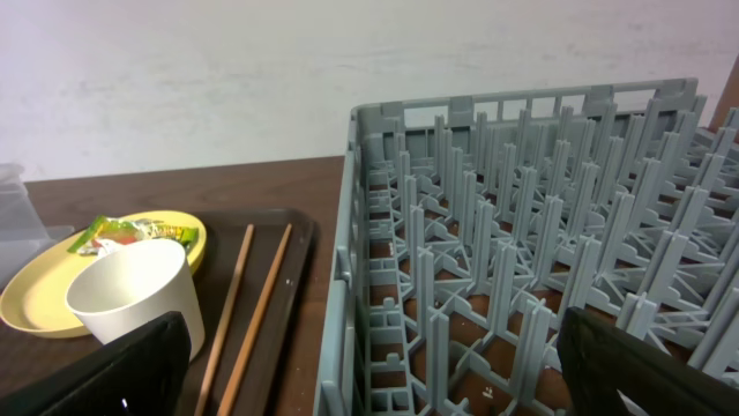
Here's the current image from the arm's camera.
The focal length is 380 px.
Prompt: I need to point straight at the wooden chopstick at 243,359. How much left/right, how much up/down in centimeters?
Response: 9.4 cm left; 15.2 cm down

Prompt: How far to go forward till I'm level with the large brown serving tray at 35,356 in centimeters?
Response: Approx. 15.6 cm

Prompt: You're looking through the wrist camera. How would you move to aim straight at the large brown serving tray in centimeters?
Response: 27.7 cm left; 17.2 cm down

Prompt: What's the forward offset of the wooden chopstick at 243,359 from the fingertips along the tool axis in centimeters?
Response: Approx. 13.6 cm

